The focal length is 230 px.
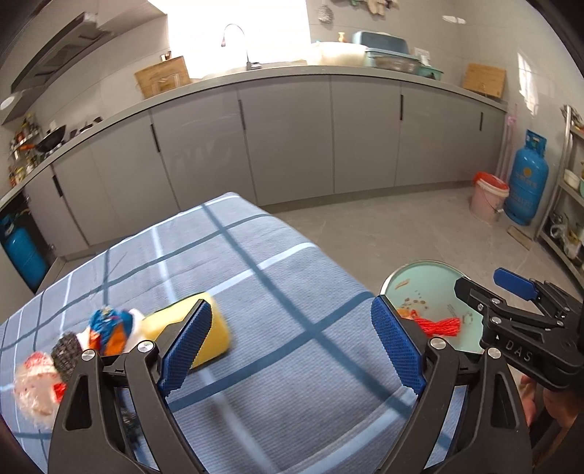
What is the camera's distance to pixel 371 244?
99.9 cm

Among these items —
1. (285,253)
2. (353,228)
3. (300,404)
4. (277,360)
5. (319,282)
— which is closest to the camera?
(300,404)

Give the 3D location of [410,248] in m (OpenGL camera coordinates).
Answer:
(0.568, -0.043, -0.952)

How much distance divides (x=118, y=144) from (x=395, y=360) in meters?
1.278

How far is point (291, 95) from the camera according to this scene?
86.8cm

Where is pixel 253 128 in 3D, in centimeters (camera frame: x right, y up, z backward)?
(-16.6, 50.8, -94.0)

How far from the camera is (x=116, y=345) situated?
0.138 meters

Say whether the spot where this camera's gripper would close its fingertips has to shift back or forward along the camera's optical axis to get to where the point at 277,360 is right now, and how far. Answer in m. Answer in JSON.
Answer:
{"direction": "forward", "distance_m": 0.044}

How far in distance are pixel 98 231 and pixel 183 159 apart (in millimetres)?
788

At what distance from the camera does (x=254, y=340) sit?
0.631 ft

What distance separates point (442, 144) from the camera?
111.0 cm

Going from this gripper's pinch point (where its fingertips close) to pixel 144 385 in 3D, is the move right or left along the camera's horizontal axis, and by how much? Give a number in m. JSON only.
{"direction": "left", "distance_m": 0.045}

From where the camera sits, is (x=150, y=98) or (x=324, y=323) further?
(x=150, y=98)

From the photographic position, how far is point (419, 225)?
42.13 inches

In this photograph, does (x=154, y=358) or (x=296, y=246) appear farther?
(x=296, y=246)

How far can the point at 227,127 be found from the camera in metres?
0.910

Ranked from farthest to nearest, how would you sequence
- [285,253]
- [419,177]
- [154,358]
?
[419,177] → [285,253] → [154,358]

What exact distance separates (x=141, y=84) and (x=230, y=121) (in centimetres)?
83.4

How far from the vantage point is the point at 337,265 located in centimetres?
26.1

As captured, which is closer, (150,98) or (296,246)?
(296,246)

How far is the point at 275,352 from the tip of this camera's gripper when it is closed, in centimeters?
8.4

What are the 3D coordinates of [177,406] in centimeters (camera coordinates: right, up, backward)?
(-9.7, -14.6, -13.8)

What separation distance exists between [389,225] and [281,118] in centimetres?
75.5

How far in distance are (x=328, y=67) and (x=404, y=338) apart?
3.590 feet

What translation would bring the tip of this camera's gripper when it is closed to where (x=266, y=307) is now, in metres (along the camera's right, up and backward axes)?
(-0.023, -0.034, -0.090)

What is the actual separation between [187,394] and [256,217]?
0.882 ft

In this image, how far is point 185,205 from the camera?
110.7 cm
